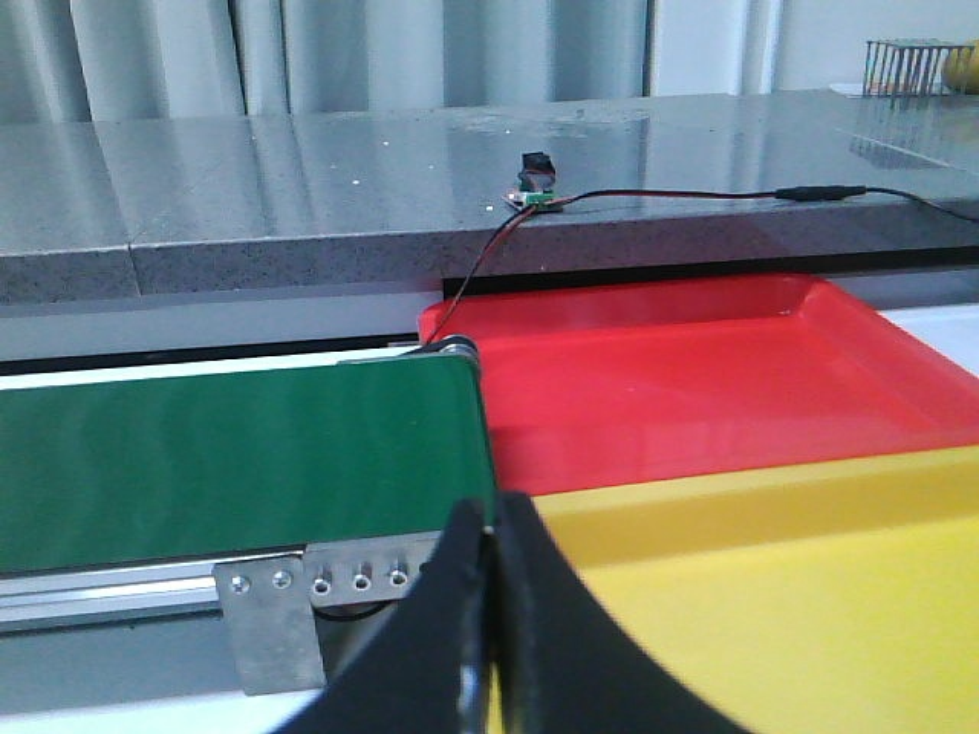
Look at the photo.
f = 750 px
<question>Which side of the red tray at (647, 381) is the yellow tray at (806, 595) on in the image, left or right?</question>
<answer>right</answer>
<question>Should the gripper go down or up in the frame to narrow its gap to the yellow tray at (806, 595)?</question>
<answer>down</answer>
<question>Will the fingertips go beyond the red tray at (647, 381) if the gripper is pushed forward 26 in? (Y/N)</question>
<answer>Y</answer>
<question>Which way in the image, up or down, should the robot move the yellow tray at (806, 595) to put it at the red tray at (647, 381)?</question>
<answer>up</answer>
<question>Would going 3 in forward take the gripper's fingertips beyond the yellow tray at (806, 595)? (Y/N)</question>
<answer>N</answer>
